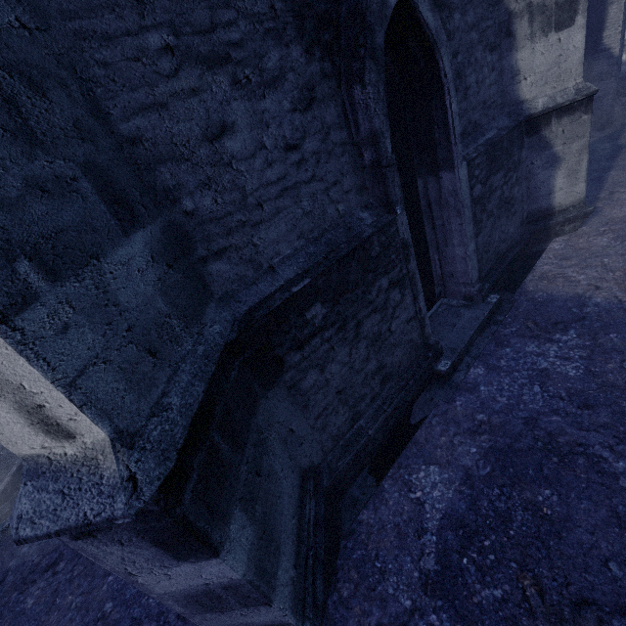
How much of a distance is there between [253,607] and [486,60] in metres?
6.97

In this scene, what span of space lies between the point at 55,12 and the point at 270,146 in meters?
1.40

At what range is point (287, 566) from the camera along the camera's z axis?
7.84 feet

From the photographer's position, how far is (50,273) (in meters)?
1.33

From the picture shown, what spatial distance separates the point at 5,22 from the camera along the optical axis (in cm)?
143

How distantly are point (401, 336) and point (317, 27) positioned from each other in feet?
10.5

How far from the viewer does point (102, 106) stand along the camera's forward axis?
73.0 inches

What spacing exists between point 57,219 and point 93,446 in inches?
40.7

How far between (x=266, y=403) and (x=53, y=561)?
4226mm

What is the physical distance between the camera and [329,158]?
9.96 feet

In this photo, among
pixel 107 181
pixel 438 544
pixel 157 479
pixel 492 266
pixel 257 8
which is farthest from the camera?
pixel 492 266

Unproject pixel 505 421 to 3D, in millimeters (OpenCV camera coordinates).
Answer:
(2207, 1241, 3594)

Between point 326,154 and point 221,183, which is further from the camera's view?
point 326,154

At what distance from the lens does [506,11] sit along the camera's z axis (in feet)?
15.4

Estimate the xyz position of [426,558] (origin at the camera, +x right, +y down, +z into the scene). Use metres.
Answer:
(1.03, 2.21, 2.82)

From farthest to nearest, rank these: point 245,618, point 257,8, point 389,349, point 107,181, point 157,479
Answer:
point 389,349 > point 257,8 > point 245,618 > point 107,181 > point 157,479

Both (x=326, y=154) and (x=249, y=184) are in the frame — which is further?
(x=326, y=154)

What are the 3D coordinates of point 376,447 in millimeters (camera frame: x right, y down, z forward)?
(754, 1608, 3742)

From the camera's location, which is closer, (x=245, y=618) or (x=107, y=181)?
(x=107, y=181)

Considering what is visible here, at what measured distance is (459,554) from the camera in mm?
2768

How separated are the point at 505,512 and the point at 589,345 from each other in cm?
252

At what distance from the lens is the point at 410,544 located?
295 centimetres

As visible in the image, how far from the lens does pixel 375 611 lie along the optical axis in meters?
2.65
